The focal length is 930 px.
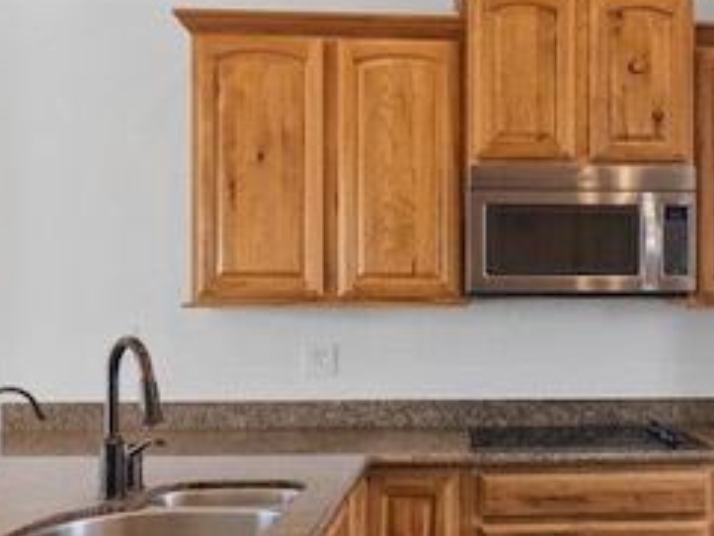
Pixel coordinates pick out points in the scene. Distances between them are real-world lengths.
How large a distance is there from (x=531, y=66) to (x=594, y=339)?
1.01 m

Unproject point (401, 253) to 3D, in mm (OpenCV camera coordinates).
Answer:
(159, -44, 3100)

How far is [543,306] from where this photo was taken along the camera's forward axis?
335 centimetres

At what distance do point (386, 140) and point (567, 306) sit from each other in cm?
89

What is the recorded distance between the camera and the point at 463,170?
122 inches

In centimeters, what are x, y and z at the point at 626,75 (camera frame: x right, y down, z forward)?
(88, -63, 299)

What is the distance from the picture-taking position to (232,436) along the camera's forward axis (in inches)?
128

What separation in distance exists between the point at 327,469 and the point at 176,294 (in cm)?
134

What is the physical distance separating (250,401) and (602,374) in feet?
4.22

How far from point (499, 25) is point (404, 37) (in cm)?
32

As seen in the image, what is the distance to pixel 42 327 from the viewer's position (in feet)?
11.7

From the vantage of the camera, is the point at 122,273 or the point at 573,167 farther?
the point at 122,273

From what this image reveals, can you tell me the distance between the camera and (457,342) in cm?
339

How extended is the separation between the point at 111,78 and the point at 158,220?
528 mm

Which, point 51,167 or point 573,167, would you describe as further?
point 51,167

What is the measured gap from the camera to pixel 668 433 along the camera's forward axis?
3.02 meters

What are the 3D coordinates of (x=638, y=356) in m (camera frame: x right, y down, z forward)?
(1.04, 0.33, 3.31)

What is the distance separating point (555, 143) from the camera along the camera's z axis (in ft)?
9.84

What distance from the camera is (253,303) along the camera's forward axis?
10.3 feet

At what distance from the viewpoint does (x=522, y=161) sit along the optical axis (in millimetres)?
3007
